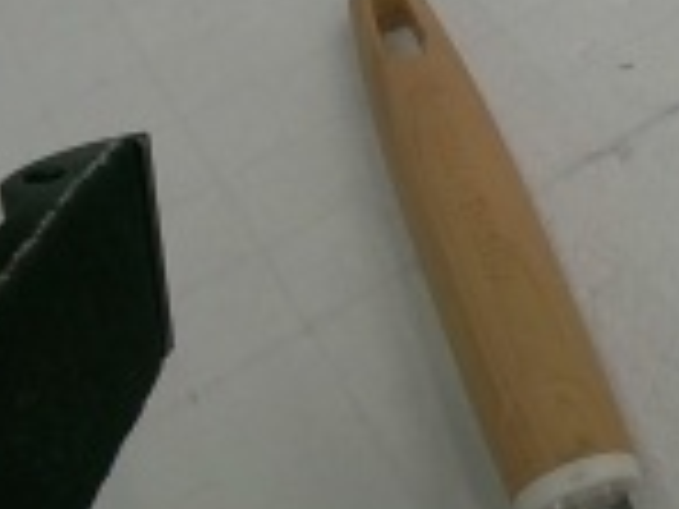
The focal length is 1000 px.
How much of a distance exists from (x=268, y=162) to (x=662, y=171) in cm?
8.0

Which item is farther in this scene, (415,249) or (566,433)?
(415,249)

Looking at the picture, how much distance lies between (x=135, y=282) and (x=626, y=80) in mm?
141

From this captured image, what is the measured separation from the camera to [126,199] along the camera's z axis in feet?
0.309

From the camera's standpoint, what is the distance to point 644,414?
0.556ft

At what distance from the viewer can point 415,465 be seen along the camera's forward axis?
0.565 ft

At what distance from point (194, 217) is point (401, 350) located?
52 millimetres

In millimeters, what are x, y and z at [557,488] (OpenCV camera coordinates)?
(32, 34, 148)

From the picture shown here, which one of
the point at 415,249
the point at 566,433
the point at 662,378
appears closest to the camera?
the point at 566,433

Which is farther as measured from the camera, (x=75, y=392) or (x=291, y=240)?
(x=291, y=240)

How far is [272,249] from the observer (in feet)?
0.650

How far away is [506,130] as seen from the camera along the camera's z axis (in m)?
0.203

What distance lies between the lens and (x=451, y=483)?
169 mm

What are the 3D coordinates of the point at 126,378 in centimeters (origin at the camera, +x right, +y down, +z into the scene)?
(-1.8, 1.1, 9.3)

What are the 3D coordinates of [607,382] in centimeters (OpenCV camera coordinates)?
(4.3, 2.1, 15.9)

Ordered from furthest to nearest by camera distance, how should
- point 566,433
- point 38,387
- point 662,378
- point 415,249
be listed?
point 415,249 → point 662,378 → point 566,433 → point 38,387

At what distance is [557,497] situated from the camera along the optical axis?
14.8 centimetres

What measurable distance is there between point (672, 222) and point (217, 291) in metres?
0.088

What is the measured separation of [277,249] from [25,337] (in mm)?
122

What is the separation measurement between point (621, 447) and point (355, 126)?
9.1 cm

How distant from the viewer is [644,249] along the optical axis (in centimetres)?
18.5

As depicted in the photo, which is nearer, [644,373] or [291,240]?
[644,373]

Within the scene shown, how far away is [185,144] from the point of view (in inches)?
8.45
